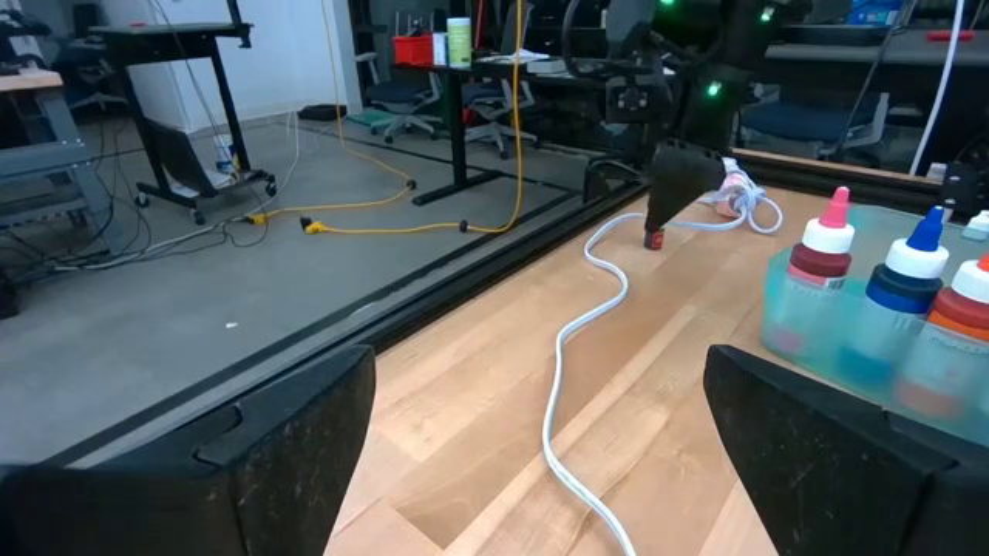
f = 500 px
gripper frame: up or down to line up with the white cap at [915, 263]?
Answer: Down
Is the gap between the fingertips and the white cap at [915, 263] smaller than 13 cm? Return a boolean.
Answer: False
